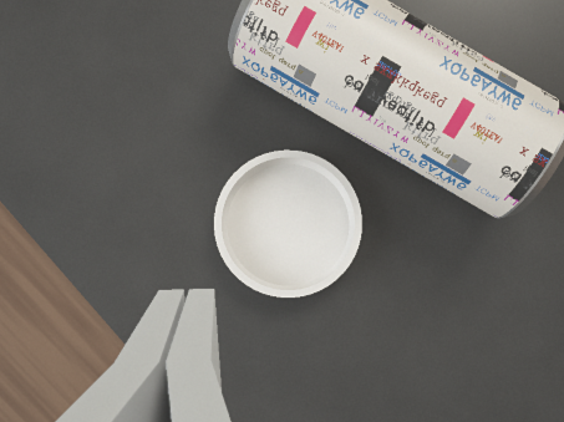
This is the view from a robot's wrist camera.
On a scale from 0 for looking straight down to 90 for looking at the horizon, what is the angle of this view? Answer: 6 deg
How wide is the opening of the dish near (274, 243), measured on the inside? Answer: 57 millimeters
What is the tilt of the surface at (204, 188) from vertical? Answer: 90 deg
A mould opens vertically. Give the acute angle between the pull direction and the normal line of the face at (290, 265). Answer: 0 deg
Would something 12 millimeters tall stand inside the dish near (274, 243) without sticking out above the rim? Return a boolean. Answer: False
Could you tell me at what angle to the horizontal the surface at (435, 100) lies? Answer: 15 deg
